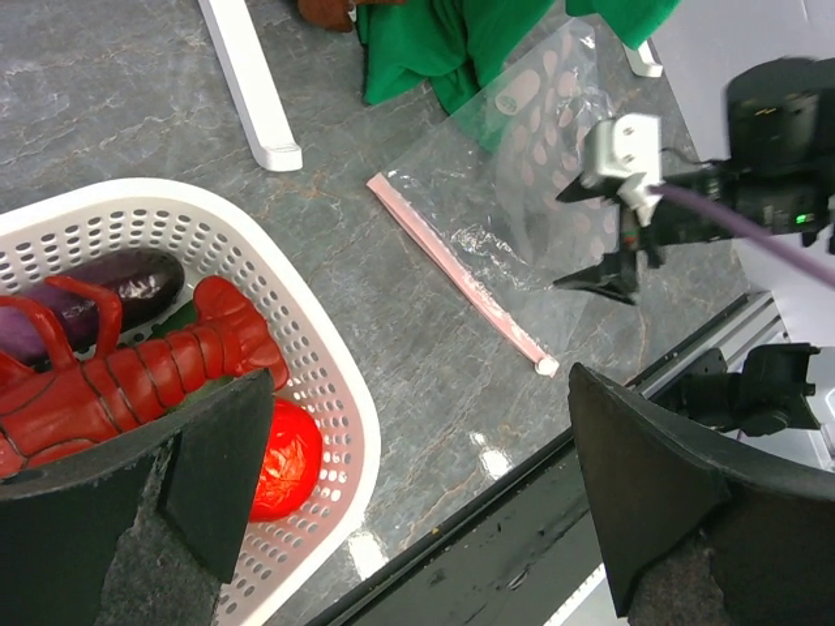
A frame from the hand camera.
The side of the gripper that the lobster at column 59, row 411 is on is the left.
Moving straight along its axis, the tool tip reaches the level of the lobster at column 59, row 411 after 3 centimetres.
